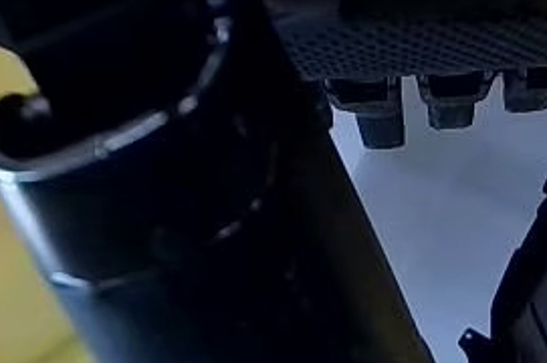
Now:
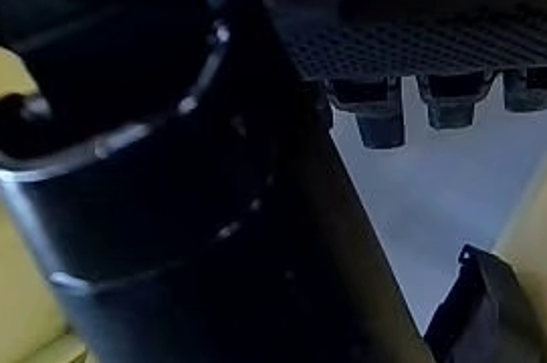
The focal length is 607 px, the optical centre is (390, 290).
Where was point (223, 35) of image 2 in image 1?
on the gripper
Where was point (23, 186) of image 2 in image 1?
on the gripper
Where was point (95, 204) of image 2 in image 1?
on the gripper
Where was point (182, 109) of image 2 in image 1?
on the gripper
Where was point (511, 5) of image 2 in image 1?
on the gripper
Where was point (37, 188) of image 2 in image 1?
on the gripper
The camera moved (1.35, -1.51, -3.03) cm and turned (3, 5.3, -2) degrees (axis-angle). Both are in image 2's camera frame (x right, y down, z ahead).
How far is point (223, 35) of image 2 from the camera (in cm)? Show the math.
Same point in image 1: it moves with the camera, so can't triangulate
Depth ~ 4.6 cm
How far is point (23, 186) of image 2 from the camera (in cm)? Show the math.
Same point in image 1: it moves with the camera, so can't triangulate
Depth ~ 4.5 cm
